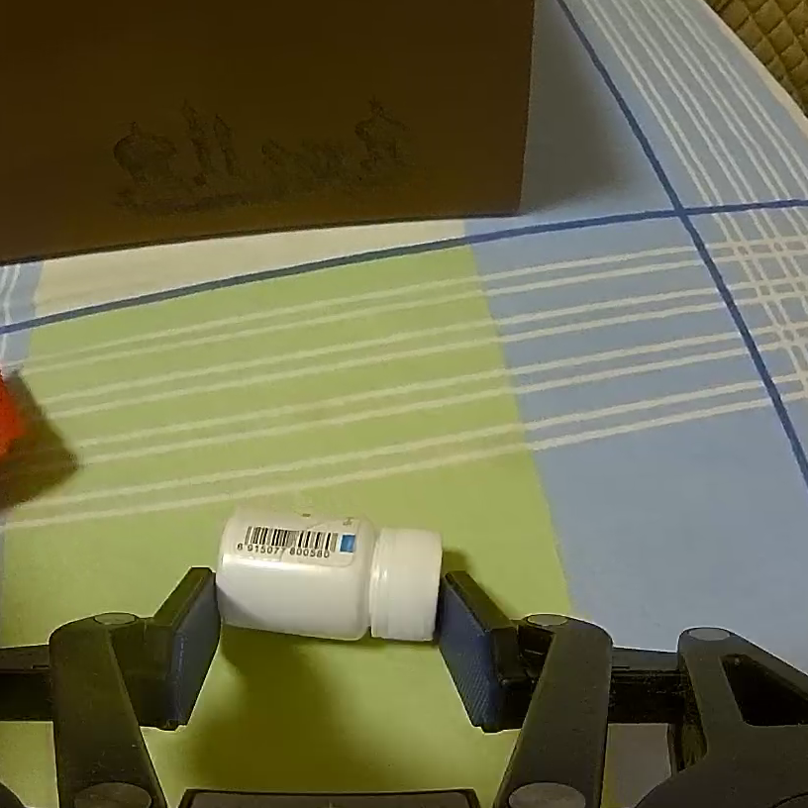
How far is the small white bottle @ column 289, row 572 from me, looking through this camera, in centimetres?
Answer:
about 13.7 cm
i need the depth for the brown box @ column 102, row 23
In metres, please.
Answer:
about 0.167 m
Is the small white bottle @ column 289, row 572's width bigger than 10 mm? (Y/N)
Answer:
Y
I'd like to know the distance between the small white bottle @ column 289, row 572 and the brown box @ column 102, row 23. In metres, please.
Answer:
about 0.144 m
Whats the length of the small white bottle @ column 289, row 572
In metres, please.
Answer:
about 0.042 m
